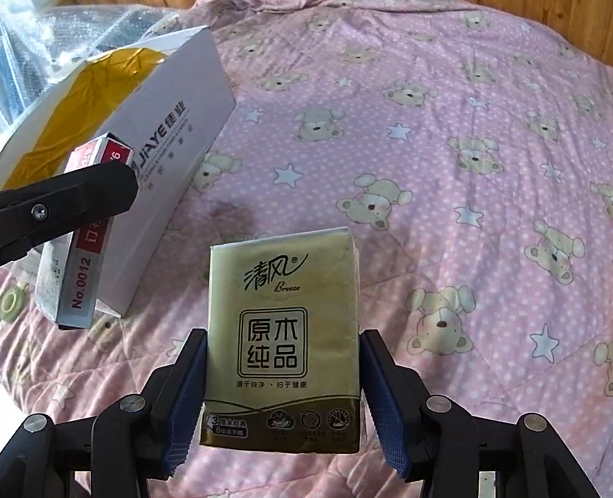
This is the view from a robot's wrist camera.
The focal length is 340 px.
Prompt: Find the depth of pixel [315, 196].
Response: Estimated at 30.6 centimeters.

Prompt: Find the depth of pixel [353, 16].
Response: Estimated at 50.7 centimeters.

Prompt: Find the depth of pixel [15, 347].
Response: Estimated at 25.7 centimeters.

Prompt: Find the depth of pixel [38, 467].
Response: Estimated at 4.4 centimeters.

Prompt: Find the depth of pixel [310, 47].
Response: Estimated at 47.8 centimeters.

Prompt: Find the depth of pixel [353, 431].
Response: Estimated at 8.7 centimeters.

